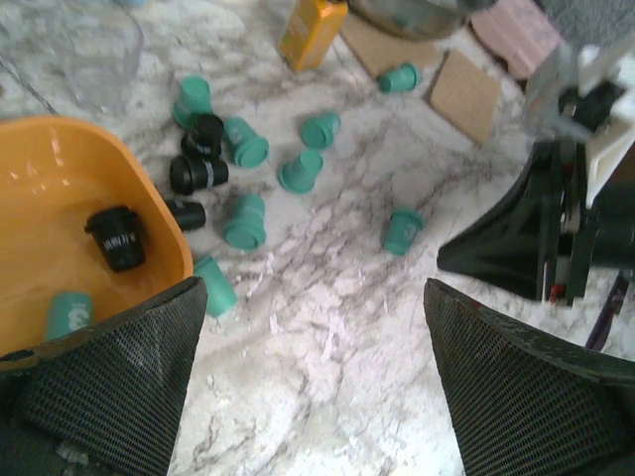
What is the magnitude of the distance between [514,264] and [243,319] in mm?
211

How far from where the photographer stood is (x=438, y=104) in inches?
20.69

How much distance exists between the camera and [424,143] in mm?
494

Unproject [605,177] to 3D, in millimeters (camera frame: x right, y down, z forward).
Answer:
(153, -33, 204)

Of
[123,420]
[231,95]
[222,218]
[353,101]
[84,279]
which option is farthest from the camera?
[353,101]

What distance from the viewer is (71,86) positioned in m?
0.328

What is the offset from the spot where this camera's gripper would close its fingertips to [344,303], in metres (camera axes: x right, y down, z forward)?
(0.032, 0.042, 0.211)

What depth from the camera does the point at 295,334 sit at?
0.331m

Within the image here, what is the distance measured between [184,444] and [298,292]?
14.6cm

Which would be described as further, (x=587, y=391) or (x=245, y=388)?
(x=245, y=388)

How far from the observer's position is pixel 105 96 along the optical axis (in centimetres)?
32.2

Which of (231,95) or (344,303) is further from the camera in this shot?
(231,95)

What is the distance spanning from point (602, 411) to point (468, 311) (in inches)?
2.00

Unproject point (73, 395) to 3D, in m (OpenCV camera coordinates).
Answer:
(-0.044, 0.028, 0.070)

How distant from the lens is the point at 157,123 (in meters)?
0.354

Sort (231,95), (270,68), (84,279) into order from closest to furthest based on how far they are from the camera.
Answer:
(84,279) < (231,95) < (270,68)

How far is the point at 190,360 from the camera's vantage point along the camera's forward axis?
134 millimetres

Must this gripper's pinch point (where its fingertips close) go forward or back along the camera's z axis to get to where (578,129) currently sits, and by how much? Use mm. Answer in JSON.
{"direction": "forward", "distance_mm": 41}

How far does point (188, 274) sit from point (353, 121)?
292 mm

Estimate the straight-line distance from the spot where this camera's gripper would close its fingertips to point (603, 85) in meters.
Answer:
0.166

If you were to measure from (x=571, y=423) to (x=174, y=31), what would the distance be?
46.1 cm

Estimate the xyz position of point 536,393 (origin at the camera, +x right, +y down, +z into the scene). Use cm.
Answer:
(4.2, 3.0, 7.5)

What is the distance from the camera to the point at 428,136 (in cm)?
50.2

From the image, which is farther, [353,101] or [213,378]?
[353,101]

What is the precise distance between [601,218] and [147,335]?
0.827 ft

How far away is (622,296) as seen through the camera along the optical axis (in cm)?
53.9

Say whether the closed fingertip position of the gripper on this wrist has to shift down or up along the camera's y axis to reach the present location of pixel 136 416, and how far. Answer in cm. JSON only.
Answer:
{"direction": "down", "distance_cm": 2.5}
